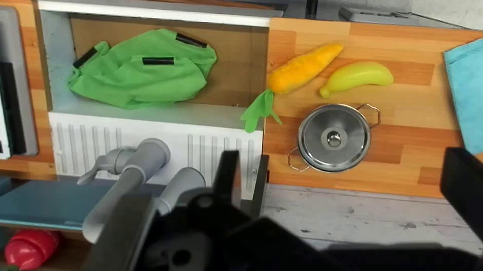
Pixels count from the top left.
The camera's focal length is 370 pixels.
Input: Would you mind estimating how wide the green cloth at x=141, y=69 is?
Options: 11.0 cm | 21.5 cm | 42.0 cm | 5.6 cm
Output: 11.0 cm
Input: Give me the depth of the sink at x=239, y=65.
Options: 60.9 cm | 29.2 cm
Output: 60.9 cm
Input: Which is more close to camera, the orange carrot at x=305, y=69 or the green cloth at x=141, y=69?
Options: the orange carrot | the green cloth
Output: the orange carrot
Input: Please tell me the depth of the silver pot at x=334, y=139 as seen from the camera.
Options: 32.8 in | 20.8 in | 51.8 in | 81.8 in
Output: 20.8 in
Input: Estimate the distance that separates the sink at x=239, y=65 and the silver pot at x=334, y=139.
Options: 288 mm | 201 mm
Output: 201 mm
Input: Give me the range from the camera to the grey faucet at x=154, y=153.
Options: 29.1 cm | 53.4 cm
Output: 53.4 cm
